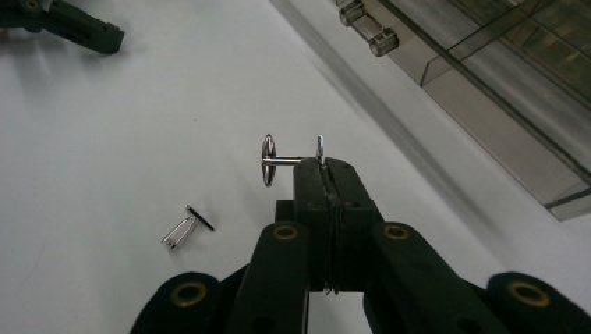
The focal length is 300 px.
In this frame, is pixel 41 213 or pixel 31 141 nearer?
pixel 41 213

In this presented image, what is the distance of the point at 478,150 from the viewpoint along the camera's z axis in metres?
0.160

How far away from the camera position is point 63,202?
0.566 ft

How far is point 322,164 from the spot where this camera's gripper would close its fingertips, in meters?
0.009

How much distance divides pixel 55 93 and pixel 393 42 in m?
0.222

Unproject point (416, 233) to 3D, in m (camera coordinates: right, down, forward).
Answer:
(0.029, 0.016, 0.071)

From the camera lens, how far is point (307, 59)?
19.7 centimetres

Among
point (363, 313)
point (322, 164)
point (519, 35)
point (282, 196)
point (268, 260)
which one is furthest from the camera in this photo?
point (519, 35)

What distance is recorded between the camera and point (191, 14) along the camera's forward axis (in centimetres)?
22.7

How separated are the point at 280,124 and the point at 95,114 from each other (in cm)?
12.3

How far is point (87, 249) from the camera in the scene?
0.160m

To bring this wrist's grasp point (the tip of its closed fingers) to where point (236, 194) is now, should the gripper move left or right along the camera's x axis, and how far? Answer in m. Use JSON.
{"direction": "left", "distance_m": 0.041}

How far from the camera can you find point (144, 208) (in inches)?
6.53

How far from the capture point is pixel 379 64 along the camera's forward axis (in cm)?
19.0

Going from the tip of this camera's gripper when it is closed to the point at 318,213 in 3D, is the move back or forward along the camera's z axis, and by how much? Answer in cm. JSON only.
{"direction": "back", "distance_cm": 3.6}

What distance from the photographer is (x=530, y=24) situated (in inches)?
7.02

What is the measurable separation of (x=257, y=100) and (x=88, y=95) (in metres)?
0.118

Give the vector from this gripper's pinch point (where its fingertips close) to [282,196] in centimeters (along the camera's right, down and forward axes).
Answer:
(-1.6, 1.0, 4.9)

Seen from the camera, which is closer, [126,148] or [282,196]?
[282,196]

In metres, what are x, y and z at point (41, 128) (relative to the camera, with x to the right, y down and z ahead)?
(-0.166, -0.025, 0.196)

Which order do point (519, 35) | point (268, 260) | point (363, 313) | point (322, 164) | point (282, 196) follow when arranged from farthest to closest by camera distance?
point (519, 35) → point (282, 196) → point (363, 313) → point (322, 164) → point (268, 260)

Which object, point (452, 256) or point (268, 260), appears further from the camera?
point (452, 256)

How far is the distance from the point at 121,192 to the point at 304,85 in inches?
4.90

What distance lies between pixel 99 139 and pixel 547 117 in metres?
0.261

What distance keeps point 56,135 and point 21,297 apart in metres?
0.096

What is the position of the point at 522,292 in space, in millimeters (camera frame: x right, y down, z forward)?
(42, 24, 56)

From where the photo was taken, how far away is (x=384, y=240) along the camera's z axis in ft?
0.224
